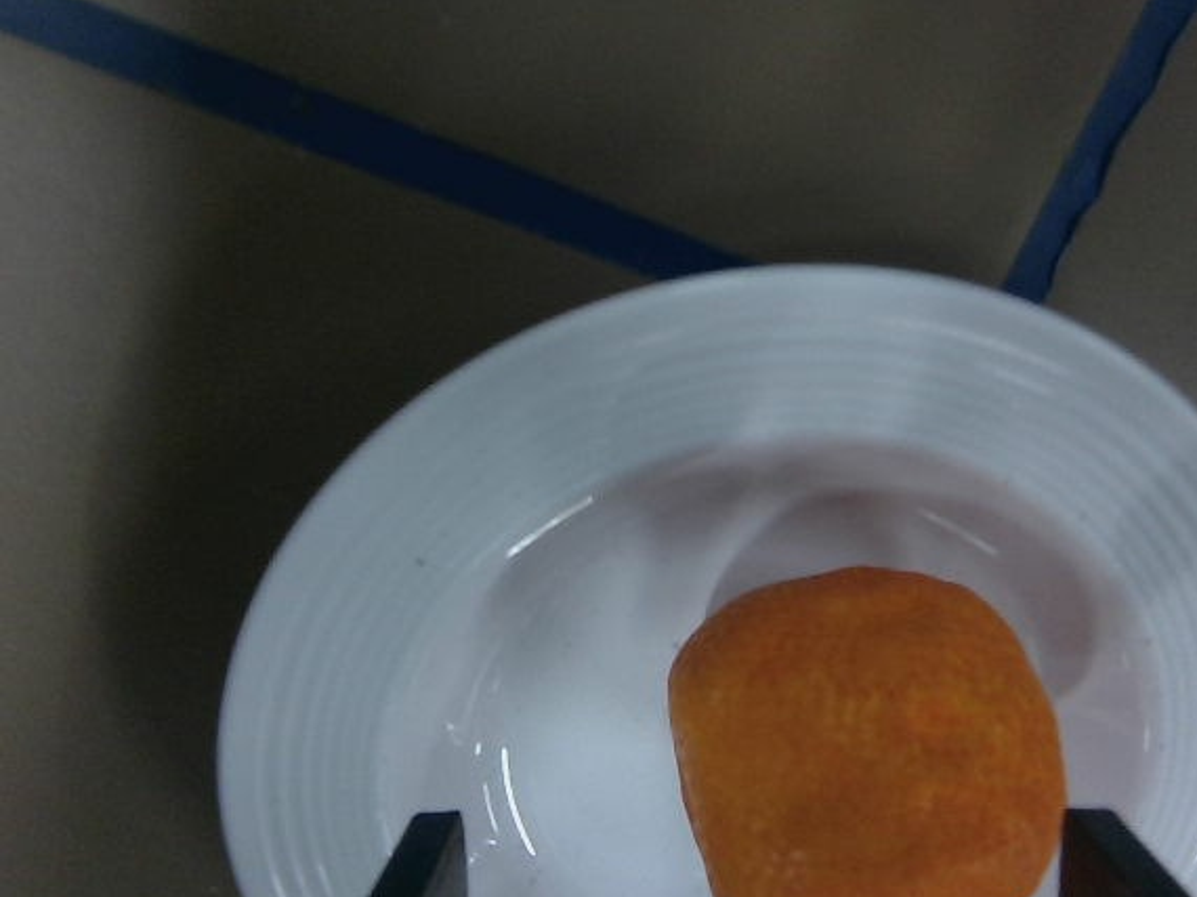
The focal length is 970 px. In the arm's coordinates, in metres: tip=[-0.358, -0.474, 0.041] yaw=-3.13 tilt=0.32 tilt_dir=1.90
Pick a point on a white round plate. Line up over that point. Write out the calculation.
White round plate: pixel (469, 620)
Spot straight below the gripper: (753, 836)
Offset right in the image ≈ -0.047 m
Offset up in the image ≈ 0.023 m
Image right, in the arm's axes = (cos(yaw), sin(yaw)) = (cos(-3.13), sin(-3.13)) = (-1.000, -0.012)
Image up, in the arm's axes = (-sin(yaw), cos(yaw)) = (0.012, -1.000)
Move = offset right × image right + offset up × image up = -0.047 × (-1.000, -0.012) + 0.023 × (0.012, -1.000) = (0.047, -0.022) m
Target = tip + move = (-0.358, -0.474) + (0.047, -0.022) = (-0.311, -0.496) m
Distance to move = √(0.047² + (-0.022)²) = 0.052 m
Lined up to begin with (within 0.02 m)? 0.052 ≥ 0.02, so no
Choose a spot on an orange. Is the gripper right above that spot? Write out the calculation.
Orange: pixel (866, 734)
Spot straight below the gripper: (753, 836)
Offset right in the image ≈ 0.012 m
Offset up in the image ≈ 0.031 m
Image right, in the arm's axes = (cos(yaw), sin(yaw)) = (cos(-3.13), sin(-3.13)) = (-1.000, -0.012)
Image up, in the arm's axes = (-sin(yaw), cos(yaw)) = (0.012, -1.000)
Move = offset right × image right + offset up × image up = 0.012 × (-1.000, -0.012) + 0.031 × (0.012, -1.000) = (-0.012, -0.031) m
Target = tip + move = (-0.358, -0.474) + (-0.012, -0.031) = (-0.370, -0.505) m
Distance to move = √((-0.012)² + (-0.031)²) = 0.033 m
Lined up (within 0.02 m)? 0.033 ≥ 0.02, so no
